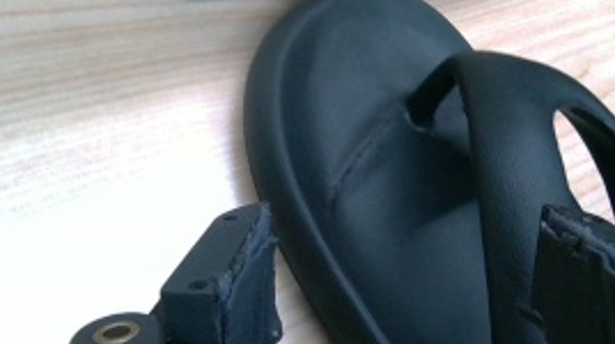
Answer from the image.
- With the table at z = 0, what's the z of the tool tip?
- The tips are 6.1cm up.
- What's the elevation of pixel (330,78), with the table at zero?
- It's 1.7cm up.
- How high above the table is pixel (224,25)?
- Its height is 0.0cm.
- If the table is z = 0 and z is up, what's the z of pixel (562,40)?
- It's 0.0cm up.
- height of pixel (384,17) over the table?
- Its height is 1.9cm.
